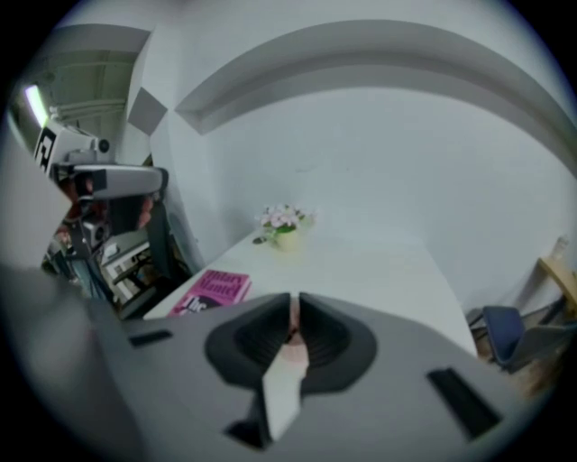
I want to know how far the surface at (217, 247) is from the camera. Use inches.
around 32.8 inches
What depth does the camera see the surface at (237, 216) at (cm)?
around 74.5 centimetres
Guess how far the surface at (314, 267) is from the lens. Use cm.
around 42.4 centimetres
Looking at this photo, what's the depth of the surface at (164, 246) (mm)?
around 549 millimetres
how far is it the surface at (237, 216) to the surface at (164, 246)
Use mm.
around 431 millimetres
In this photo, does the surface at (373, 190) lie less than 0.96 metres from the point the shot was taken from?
yes
